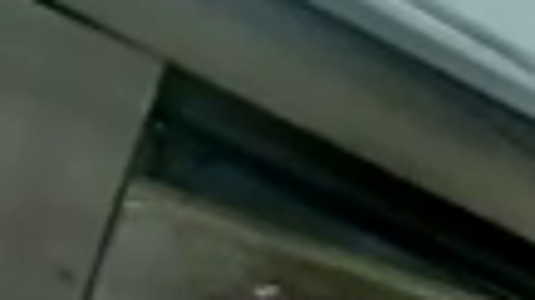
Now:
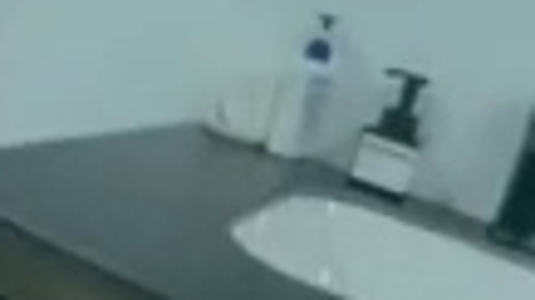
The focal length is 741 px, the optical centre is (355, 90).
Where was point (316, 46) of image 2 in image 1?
out of view
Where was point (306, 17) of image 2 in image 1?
out of view
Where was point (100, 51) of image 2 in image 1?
out of view
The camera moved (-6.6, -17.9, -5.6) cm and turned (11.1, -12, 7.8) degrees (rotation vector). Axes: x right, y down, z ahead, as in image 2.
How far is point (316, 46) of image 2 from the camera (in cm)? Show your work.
Same point in image 1: out of view, so can't triangulate
Depth by eye ≈ 86.3 cm
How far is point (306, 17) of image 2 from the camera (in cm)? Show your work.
Same point in image 1: out of view, so can't triangulate
Depth by eye ≈ 90.4 cm
